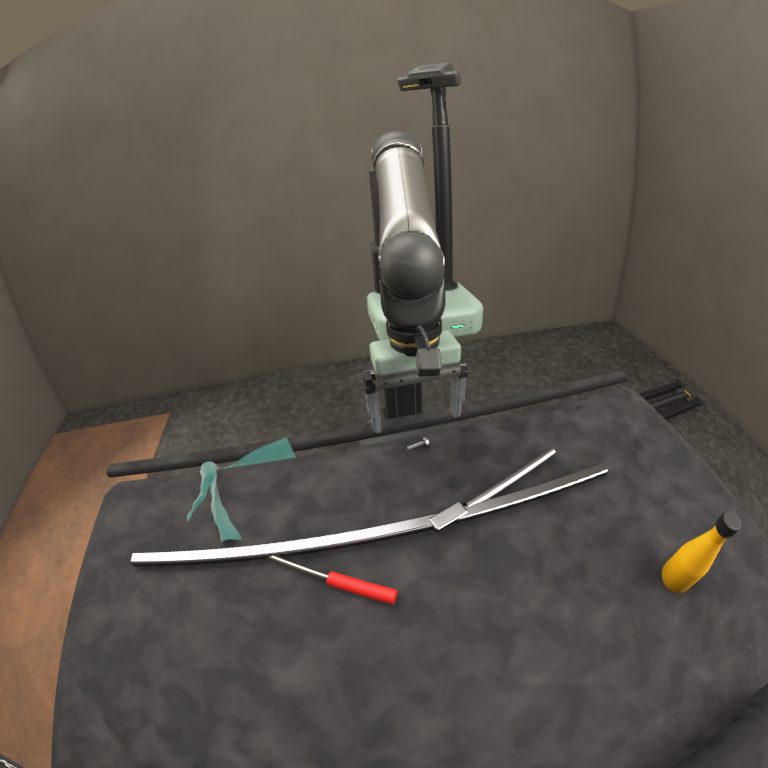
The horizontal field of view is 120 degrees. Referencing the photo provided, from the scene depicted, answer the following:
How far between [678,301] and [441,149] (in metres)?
2.124

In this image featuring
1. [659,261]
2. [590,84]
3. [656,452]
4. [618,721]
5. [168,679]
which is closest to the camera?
[618,721]

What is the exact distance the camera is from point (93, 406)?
7.092ft

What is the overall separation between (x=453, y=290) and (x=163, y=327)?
1.821 meters

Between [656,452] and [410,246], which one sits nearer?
[410,246]

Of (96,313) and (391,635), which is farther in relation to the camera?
(96,313)

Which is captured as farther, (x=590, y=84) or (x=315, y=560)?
(x=590, y=84)

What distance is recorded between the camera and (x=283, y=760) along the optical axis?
208mm

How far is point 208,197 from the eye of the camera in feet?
5.392

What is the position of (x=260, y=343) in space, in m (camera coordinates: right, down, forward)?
(-0.779, -0.255, 2.210)

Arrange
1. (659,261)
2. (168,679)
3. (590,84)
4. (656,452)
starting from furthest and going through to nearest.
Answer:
(659,261)
(590,84)
(656,452)
(168,679)

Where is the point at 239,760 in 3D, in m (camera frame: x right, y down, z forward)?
(-0.142, 0.371, 0.201)

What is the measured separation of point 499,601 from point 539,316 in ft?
8.213

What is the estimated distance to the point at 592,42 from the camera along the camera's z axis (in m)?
1.352

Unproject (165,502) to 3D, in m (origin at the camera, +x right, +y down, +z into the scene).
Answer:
(-0.343, 0.186, 0.483)

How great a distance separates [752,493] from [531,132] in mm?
2394

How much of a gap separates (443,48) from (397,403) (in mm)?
1923

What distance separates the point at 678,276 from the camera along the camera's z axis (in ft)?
6.079

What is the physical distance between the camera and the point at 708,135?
120.0cm

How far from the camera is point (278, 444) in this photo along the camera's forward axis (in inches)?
22.95

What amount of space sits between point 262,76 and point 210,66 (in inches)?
11.70

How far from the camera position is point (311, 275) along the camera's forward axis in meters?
2.035

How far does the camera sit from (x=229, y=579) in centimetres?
38.4
